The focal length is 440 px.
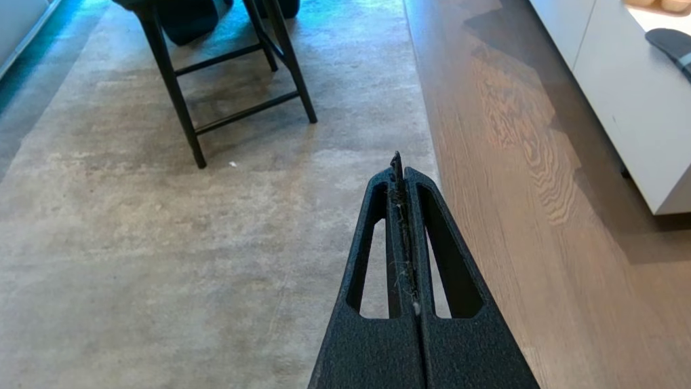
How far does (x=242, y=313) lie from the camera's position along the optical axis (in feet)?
3.549

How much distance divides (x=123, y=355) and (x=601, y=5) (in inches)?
59.84

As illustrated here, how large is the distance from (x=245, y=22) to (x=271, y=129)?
0.753m

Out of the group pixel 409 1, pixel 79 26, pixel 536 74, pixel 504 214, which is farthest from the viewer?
pixel 79 26

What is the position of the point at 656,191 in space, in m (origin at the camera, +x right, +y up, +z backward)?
(0.724, 0.008, -0.990)

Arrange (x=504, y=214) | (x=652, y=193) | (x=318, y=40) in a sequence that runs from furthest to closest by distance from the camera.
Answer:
(x=318, y=40) > (x=504, y=214) > (x=652, y=193)

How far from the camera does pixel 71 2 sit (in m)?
2.291

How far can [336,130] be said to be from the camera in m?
1.467

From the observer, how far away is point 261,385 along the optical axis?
0.966 metres

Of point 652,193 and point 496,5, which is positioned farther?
point 496,5

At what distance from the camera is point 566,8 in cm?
138.1

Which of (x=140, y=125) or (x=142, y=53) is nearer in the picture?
(x=140, y=125)

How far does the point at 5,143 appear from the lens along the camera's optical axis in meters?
1.615

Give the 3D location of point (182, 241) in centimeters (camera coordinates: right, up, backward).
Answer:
(-46.1, -13.3, -124.6)

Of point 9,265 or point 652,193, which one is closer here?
point 652,193

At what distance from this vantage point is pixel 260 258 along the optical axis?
1.177 meters

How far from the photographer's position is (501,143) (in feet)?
4.449

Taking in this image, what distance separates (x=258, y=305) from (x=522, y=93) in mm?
1116

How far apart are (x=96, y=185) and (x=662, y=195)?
1587 millimetres

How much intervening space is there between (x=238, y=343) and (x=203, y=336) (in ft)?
0.302

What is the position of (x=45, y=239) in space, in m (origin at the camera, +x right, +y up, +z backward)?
(-0.882, -0.135, -1.302)

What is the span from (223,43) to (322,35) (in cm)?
42.1

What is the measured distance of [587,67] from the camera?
1277 mm
